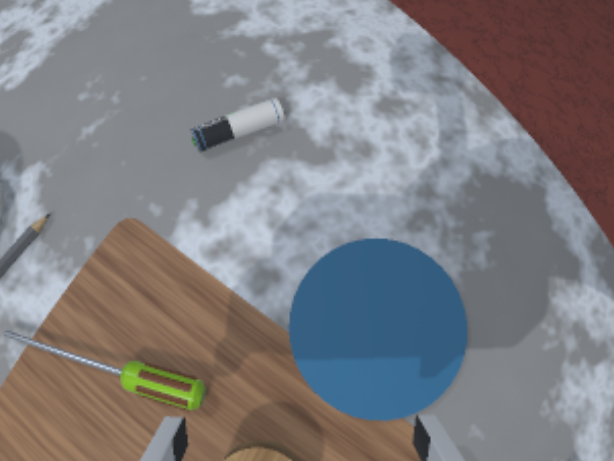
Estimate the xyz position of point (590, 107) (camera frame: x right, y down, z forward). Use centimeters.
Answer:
(108.6, -53.3, 139.9)

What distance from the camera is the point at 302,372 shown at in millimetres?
192

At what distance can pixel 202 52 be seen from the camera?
262mm

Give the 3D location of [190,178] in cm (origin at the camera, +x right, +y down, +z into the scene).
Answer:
(-6.2, -3.0, 22.9)

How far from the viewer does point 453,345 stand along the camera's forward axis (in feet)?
0.65

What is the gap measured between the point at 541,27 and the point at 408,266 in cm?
186.1

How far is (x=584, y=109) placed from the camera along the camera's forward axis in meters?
1.39

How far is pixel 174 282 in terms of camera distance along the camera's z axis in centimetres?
20.8

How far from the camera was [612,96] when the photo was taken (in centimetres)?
144.0

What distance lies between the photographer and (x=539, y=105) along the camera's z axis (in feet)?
4.49

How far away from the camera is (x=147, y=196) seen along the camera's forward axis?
224 millimetres

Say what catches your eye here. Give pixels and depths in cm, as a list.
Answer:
- coaster [378, 329]: 20.0 cm
- screwdriver [139, 378]: 17.6 cm
- battery [237, 125]: 22.7 cm

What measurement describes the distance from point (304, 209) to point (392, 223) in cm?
4.6

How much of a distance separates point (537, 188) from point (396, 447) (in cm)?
17.3

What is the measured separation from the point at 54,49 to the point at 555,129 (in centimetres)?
151.8
